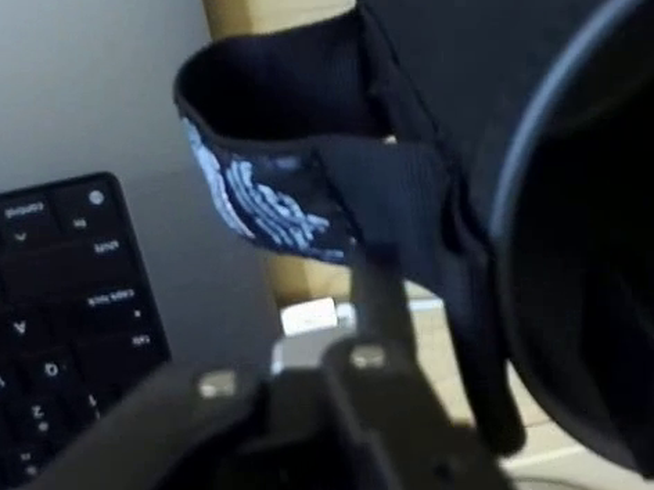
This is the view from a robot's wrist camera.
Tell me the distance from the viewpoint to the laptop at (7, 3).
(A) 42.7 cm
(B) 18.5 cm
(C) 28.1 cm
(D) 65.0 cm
C
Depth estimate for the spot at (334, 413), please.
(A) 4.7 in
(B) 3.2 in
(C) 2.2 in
A
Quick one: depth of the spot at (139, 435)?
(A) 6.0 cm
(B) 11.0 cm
B
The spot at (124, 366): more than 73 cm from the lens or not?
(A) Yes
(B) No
B
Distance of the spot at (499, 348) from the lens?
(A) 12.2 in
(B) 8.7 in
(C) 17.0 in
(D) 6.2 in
D
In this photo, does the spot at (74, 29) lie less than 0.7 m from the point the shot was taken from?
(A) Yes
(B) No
A
